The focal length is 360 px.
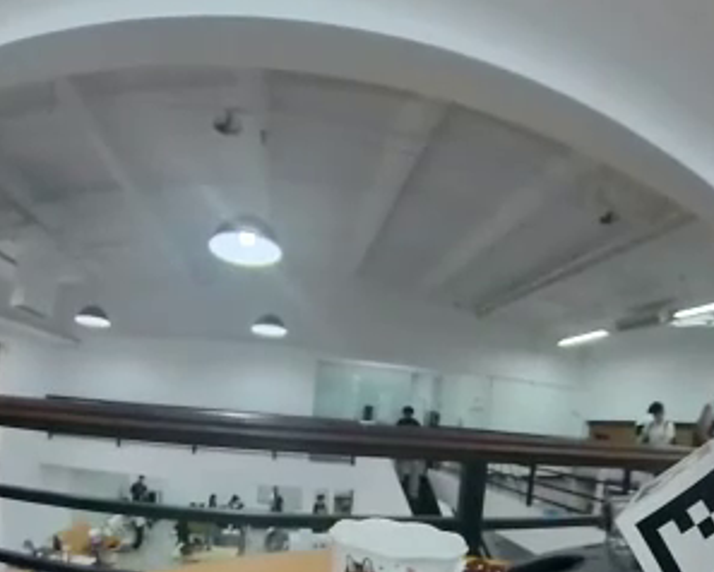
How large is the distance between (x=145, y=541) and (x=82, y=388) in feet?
9.89

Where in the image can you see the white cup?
(395, 553)

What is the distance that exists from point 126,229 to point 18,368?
2983 mm

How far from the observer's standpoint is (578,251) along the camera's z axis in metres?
4.53

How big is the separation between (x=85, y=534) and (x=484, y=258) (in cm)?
800.7

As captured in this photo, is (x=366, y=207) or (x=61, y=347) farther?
(x=61, y=347)

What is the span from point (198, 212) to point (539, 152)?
360.0cm

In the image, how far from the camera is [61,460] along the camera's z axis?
4.45 meters

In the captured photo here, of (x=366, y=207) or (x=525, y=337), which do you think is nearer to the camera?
(x=366, y=207)

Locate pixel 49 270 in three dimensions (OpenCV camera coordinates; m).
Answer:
(-3.542, -0.442, 3.610)

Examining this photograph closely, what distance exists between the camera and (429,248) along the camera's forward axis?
5067 mm

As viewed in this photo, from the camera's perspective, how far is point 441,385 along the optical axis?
18.903 feet

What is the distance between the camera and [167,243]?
464.8cm

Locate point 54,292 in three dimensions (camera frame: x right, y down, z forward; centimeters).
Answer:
(-353.7, -18.2, 364.2)

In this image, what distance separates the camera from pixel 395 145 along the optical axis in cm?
347.5

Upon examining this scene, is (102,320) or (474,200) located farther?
(102,320)

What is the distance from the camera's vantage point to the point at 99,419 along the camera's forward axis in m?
0.64

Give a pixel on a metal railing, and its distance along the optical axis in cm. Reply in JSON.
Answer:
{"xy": [133, 424], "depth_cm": 65.2}

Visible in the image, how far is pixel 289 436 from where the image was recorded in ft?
2.32
